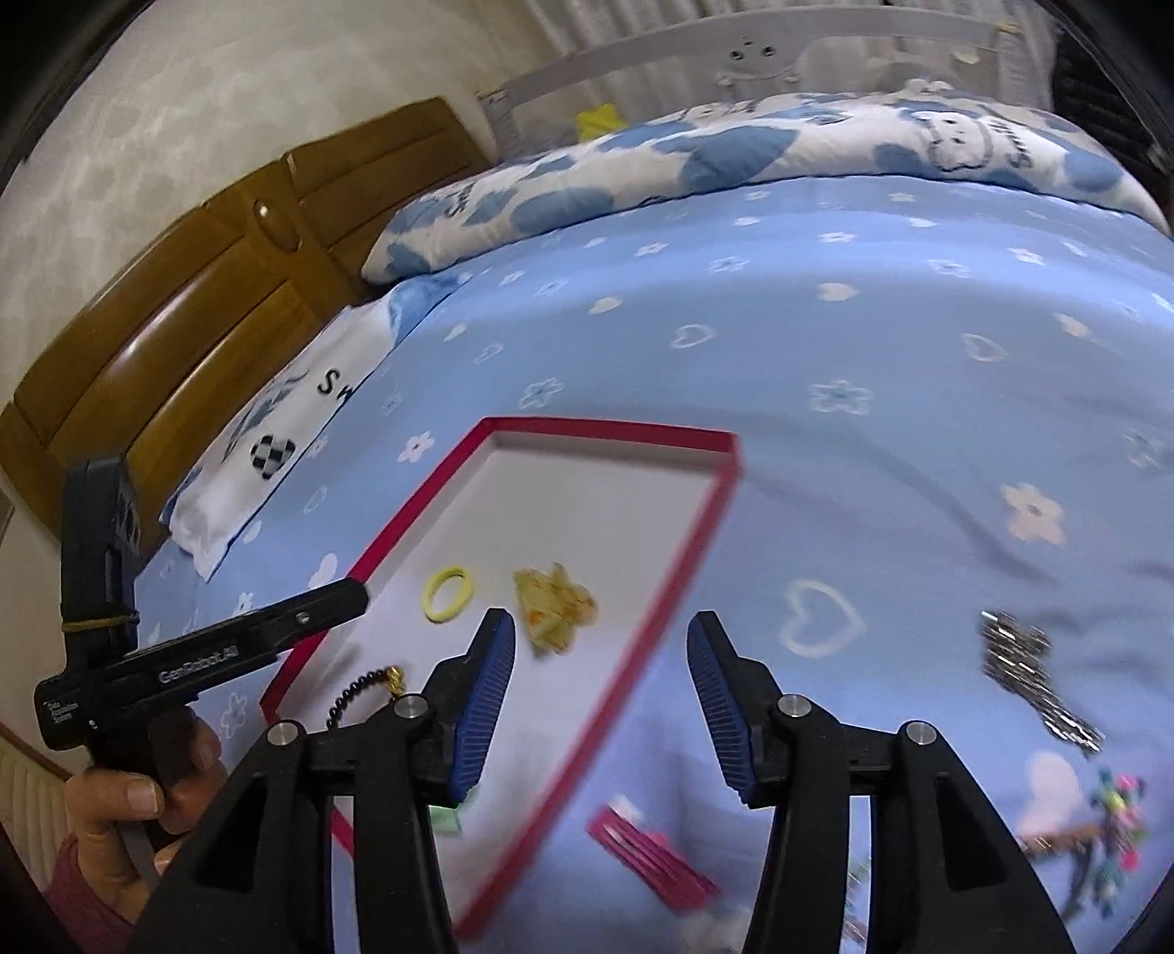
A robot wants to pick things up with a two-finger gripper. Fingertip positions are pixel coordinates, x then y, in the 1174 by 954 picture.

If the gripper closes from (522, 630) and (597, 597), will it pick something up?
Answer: Yes

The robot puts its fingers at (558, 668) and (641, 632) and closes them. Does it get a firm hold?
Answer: No

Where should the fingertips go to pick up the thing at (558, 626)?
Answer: [[513, 648], [599, 580]]

